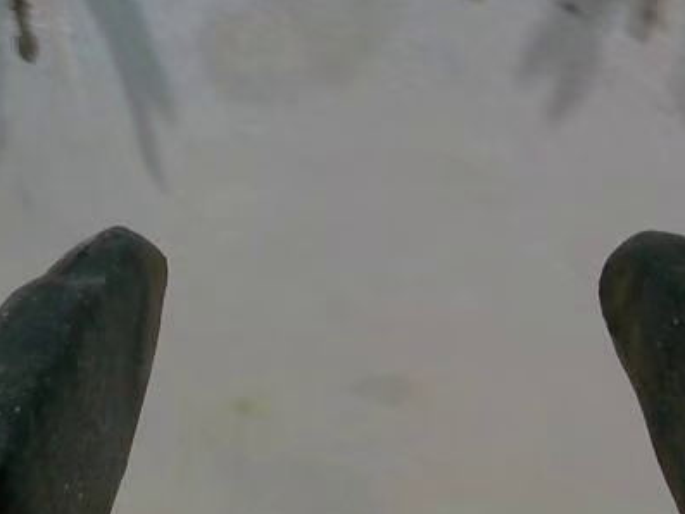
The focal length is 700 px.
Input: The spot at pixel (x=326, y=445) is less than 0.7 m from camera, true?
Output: Yep.
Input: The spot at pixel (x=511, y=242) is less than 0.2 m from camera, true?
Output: Nope.
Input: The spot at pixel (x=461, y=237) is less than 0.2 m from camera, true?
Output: Nope.
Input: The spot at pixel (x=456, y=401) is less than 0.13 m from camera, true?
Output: Nope.
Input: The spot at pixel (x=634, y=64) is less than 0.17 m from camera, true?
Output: Nope.
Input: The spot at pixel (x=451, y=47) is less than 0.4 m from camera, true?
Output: Yep.
